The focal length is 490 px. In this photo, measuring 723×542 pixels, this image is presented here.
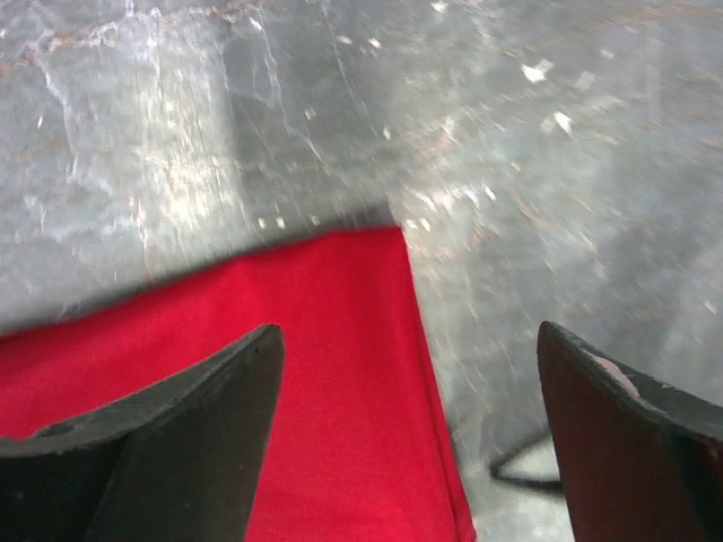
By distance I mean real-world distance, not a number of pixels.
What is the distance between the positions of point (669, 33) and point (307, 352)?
0.21 m

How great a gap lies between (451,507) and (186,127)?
0.817 feet

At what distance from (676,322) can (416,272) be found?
16.4 centimetres

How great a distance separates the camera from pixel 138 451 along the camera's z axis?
0.07 metres

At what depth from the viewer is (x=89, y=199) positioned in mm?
188

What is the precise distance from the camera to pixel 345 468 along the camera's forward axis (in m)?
0.26

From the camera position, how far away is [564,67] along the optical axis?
18.6 centimetres

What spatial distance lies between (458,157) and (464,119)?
16mm

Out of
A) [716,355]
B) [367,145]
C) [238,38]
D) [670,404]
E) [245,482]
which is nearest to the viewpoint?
[670,404]

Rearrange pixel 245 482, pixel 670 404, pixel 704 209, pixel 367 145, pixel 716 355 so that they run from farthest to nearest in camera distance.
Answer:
pixel 716 355 → pixel 704 209 → pixel 367 145 → pixel 245 482 → pixel 670 404

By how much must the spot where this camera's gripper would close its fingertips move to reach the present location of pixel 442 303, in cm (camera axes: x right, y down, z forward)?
(2.5, -0.3, 8.5)

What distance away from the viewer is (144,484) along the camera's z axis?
0.08 meters

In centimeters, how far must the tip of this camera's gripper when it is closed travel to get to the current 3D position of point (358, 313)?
7.8

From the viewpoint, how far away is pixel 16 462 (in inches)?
2.12

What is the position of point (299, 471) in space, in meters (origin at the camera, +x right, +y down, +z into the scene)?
(-0.031, 0.105, 0.258)

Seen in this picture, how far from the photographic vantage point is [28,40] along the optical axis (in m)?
0.16

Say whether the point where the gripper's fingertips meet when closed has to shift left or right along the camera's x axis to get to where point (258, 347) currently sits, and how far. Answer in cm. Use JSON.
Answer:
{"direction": "left", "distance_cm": 4.1}

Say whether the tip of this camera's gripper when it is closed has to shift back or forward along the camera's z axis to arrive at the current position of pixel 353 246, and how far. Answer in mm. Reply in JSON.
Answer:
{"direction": "forward", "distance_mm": 61}

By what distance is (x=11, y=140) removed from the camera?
0.577ft

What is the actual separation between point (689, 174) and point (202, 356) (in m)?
0.24

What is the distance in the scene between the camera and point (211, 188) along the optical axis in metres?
0.19

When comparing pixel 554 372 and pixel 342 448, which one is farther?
pixel 342 448

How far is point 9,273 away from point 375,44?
0.16 meters

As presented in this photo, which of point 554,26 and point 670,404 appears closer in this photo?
point 670,404

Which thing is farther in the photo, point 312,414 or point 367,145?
point 312,414

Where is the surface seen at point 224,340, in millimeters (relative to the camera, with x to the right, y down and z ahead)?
(-59, 30, 221)

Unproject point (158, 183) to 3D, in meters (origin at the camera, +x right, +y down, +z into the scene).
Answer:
(-0.074, -0.032, 0.189)
